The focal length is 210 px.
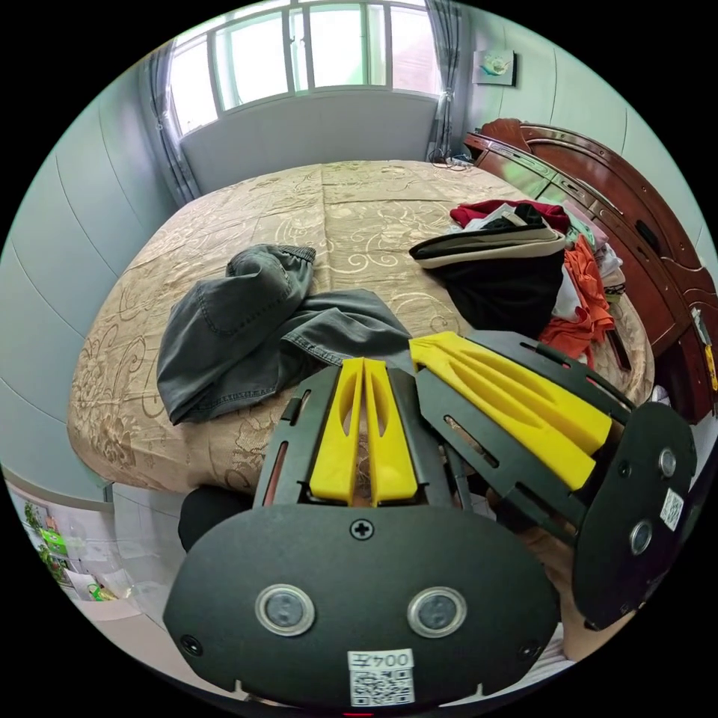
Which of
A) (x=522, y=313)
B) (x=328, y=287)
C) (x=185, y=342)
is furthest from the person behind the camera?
(x=328, y=287)

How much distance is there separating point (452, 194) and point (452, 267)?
0.721 metres

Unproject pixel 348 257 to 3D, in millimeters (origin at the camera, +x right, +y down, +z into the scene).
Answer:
(-31, -277, 504)

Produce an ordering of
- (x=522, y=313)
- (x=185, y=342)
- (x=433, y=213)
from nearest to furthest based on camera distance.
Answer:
(x=185, y=342) < (x=522, y=313) < (x=433, y=213)

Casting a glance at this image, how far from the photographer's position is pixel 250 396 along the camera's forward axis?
31.2 centimetres

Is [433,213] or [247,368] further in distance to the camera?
[433,213]

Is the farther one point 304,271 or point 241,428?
point 304,271

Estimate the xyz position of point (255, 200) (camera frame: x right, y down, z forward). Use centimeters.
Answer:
(-51.3, -80.4, 76.5)

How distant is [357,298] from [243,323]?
213 mm

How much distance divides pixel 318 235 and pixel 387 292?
1.010 feet

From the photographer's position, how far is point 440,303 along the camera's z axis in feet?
1.398

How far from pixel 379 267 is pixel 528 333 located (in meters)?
0.372

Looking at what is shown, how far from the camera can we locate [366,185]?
2.540 feet

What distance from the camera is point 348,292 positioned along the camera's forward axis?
0.401 metres

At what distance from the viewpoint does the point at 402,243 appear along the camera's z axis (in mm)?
535

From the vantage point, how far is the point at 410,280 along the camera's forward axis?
462 millimetres

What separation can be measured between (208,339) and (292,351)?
0.146 m

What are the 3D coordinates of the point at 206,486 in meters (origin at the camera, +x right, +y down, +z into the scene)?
(-0.282, 0.223, 0.286)

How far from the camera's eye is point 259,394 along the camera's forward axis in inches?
12.51

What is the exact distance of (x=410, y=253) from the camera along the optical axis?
1.523 ft

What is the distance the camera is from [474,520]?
47 millimetres

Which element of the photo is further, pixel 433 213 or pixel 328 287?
pixel 433 213

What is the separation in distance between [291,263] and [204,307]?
220 millimetres
